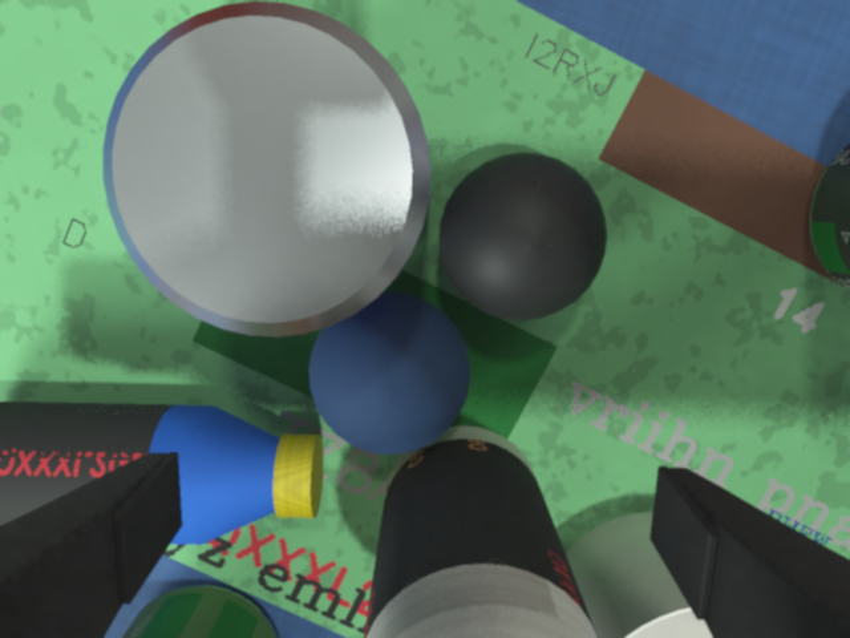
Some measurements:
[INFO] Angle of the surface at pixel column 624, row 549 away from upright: 5 deg
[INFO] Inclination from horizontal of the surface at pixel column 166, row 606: 90 deg
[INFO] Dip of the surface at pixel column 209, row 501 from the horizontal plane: 25 deg
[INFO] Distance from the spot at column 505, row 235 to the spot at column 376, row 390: 2.4 inches
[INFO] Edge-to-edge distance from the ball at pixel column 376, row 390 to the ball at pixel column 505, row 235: 0.4 inches
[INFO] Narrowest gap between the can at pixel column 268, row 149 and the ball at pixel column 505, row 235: 0.2 inches
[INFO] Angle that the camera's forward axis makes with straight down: 10 deg
